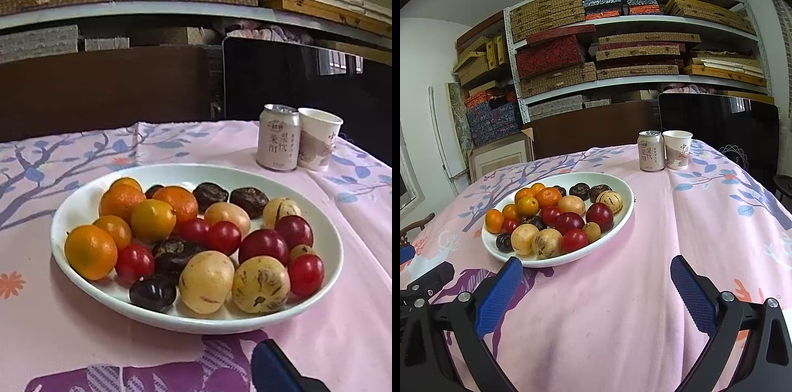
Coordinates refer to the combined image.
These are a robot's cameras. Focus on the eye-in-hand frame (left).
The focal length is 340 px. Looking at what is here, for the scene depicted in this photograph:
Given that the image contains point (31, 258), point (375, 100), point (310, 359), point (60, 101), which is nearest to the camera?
point (310, 359)

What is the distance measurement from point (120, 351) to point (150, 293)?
4.4cm

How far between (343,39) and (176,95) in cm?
82.8

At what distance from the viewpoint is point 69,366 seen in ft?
0.605

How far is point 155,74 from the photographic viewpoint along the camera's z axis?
1.143 metres

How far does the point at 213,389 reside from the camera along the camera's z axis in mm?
182

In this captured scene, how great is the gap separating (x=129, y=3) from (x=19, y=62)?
0.429 meters

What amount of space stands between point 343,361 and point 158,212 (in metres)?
0.181

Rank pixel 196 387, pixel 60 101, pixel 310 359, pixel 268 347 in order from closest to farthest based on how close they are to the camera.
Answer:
pixel 268 347 < pixel 196 387 < pixel 310 359 < pixel 60 101

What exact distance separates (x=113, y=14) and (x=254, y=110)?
1.922 feet

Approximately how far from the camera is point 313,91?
121.5cm

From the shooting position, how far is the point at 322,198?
43.0 centimetres

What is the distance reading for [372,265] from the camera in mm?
307

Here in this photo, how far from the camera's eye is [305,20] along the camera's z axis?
4.025 feet

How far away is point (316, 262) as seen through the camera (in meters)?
0.235

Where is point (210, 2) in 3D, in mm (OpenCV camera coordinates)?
(94, -708, 1121)

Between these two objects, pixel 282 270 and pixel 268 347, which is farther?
pixel 282 270

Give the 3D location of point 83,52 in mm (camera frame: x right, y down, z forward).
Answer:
(-350, -504, 1059)

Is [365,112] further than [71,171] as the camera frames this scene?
Yes

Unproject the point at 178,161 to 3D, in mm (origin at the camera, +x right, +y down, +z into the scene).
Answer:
(-24, -50, 501)

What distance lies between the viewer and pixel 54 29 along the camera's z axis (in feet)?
3.421

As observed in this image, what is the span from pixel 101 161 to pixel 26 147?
6.36 inches

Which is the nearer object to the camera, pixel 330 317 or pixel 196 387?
pixel 196 387
